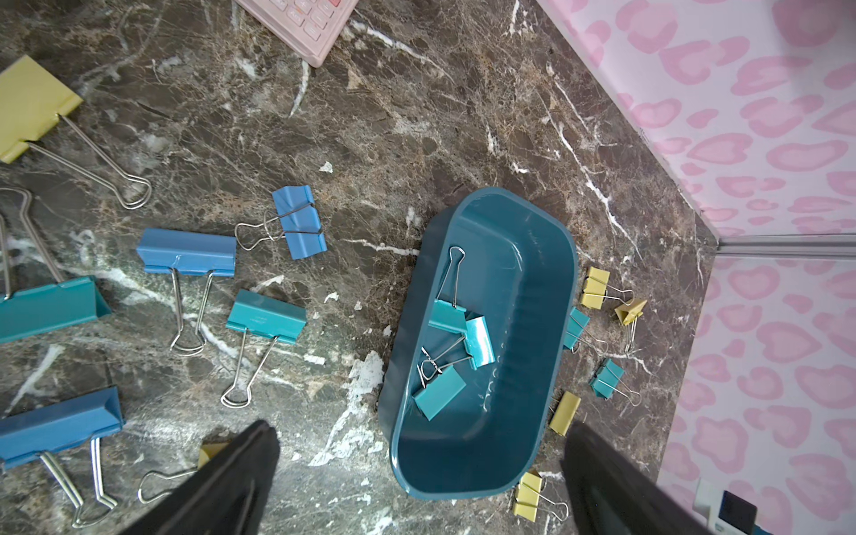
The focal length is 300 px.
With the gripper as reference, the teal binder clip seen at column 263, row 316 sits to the left.
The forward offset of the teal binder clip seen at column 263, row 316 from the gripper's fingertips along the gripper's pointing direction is 11.8 cm.
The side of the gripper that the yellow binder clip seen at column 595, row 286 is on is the right.
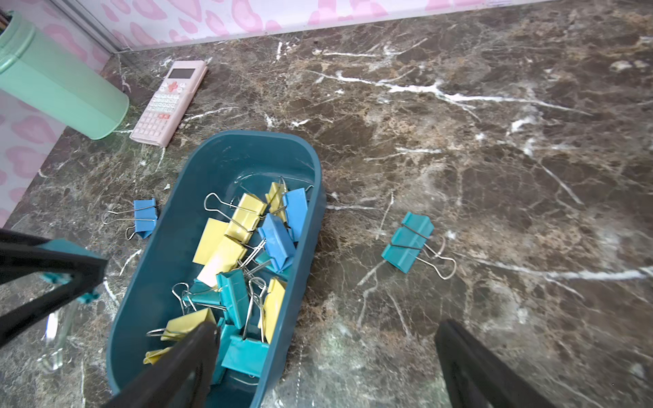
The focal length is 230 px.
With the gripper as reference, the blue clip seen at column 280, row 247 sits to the left.
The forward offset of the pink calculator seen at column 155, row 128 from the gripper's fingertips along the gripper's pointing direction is 32.5 cm.
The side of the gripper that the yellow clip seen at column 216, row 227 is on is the left.
